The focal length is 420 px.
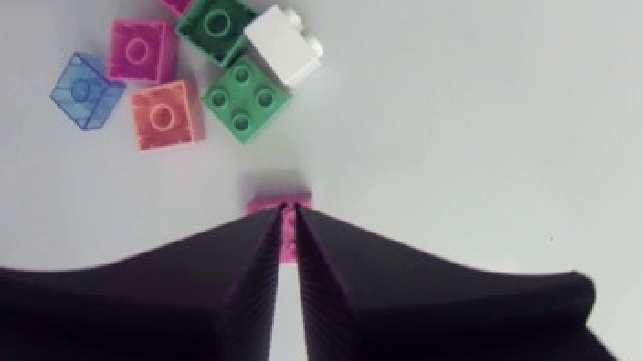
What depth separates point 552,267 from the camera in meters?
0.221

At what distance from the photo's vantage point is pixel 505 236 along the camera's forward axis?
21.8 centimetres

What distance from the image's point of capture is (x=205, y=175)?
0.219 meters

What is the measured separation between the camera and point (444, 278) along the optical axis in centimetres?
6.9

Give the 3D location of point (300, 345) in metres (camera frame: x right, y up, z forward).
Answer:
(-0.011, -0.099, 0.235)

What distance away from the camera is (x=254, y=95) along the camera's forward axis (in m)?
0.191

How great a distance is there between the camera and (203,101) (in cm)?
19.3

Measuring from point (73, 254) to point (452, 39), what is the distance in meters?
0.261

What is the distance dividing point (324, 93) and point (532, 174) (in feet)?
0.406

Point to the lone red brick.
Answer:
(280,201)

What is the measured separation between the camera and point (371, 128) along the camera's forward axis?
0.689 feet

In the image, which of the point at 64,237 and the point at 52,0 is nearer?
the point at 52,0

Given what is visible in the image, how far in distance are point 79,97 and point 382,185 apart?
0.554 ft

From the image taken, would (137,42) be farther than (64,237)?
No

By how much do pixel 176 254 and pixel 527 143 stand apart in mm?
193

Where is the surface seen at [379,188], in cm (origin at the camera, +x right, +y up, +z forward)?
(3.0, -0.5, 21.6)

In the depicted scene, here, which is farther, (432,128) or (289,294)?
(289,294)

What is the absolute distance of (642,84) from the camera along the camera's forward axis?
198mm
